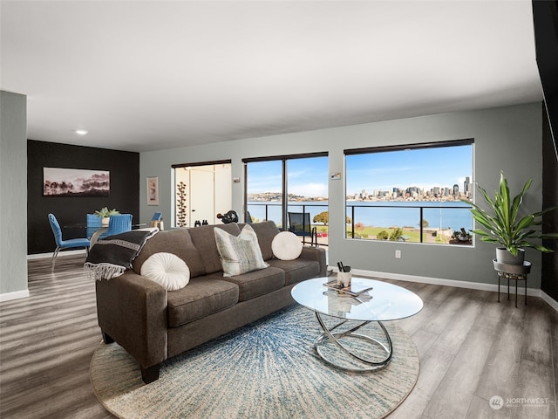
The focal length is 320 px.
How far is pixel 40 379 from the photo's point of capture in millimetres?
2170

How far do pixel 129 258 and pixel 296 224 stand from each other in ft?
14.3

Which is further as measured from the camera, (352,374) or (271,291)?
(271,291)

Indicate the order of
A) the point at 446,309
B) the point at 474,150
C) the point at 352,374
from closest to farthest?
1. the point at 352,374
2. the point at 446,309
3. the point at 474,150

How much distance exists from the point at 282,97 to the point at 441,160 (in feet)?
10.2

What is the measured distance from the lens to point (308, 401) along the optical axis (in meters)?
1.93

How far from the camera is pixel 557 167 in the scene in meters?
3.27

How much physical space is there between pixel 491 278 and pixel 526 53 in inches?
111

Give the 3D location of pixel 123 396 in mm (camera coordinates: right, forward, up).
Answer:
(-969, 1973, -1165)

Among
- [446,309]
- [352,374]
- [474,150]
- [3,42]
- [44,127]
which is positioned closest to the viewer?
[352,374]

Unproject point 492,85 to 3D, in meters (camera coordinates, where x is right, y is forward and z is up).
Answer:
(2.29, 3.40, 1.33)

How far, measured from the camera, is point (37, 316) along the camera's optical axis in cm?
331

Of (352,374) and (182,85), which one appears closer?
(352,374)

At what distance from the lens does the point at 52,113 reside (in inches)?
184

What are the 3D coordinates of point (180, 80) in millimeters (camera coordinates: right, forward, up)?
(-1066, 3412, 1385)

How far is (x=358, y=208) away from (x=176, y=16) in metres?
4.35

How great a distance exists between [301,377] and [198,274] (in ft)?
4.54

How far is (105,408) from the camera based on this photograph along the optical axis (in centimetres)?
187

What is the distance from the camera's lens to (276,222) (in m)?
6.55

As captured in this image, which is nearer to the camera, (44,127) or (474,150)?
(474,150)

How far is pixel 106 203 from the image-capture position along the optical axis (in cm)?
781

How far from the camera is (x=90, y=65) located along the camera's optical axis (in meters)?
3.02

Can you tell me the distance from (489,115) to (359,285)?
124 inches
